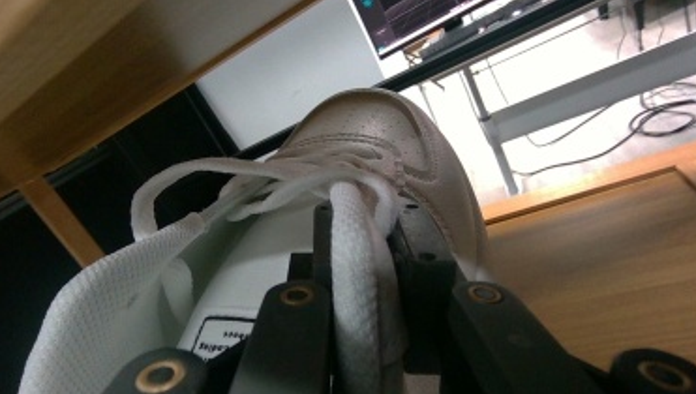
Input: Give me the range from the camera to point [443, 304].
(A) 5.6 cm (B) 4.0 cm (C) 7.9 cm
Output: C
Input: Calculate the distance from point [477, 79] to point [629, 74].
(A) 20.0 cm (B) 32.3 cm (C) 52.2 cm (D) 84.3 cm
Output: C
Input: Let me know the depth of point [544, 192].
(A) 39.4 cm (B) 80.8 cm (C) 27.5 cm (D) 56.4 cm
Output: C
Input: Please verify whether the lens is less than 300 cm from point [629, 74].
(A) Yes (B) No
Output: A
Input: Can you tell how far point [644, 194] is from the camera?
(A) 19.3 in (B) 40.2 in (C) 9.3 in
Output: C
